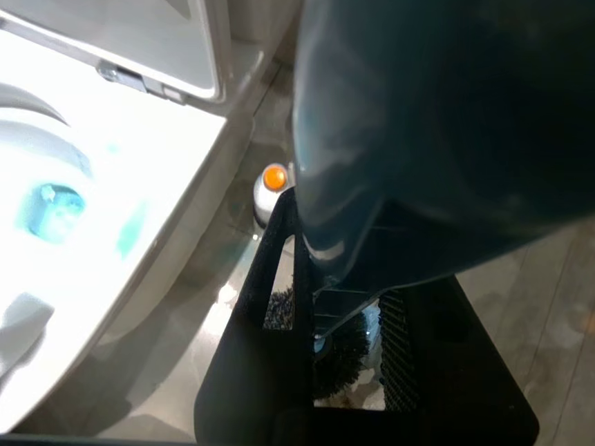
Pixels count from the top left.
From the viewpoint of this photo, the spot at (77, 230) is 44.6 centimetres away.
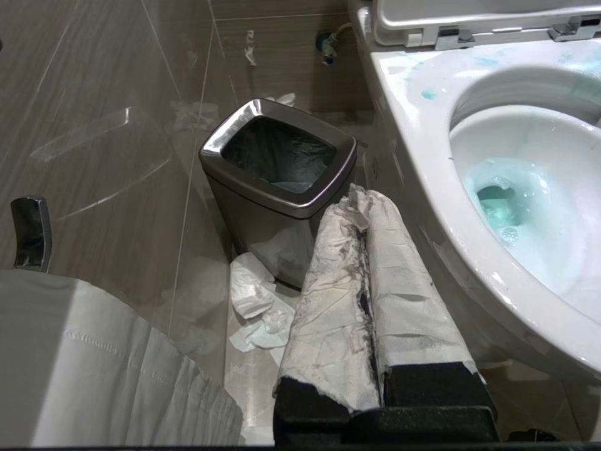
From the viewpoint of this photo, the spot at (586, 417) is 69.2 centimetres away.
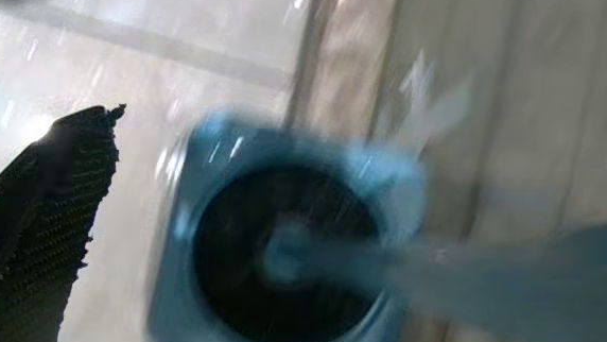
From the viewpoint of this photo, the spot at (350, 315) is 26.8 centimetres away.
